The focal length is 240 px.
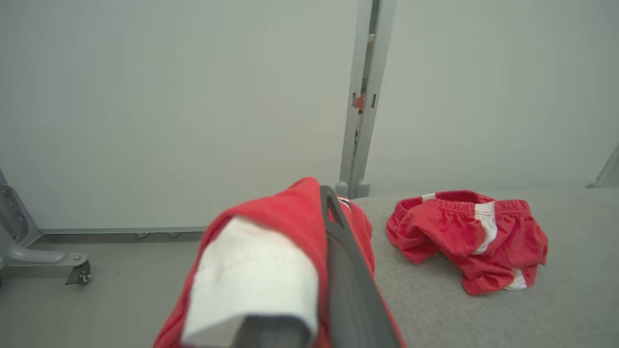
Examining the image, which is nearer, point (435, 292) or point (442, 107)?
point (435, 292)

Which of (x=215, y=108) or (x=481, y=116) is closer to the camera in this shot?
(x=215, y=108)

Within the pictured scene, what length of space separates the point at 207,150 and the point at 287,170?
22.3cm

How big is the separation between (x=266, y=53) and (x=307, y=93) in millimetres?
133

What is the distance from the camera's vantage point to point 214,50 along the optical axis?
53.4 centimetres

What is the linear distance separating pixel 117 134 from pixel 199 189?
9.62 inches

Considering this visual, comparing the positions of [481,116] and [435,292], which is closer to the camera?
[435,292]

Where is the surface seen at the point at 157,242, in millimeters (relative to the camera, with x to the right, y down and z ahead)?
(-503, 231, 777)

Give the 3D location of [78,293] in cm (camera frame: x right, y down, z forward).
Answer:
(-61.2, 32.0, 59.7)

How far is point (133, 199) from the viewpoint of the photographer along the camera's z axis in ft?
2.22

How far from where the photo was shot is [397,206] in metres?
0.35

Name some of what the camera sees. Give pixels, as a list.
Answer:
- jersey (270,227)

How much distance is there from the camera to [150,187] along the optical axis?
0.66 meters

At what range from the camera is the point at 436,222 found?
28.0 cm

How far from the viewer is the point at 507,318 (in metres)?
0.23

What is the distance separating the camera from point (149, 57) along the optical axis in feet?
1.72

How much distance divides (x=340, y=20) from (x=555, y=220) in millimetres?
568

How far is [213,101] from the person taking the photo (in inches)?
22.96
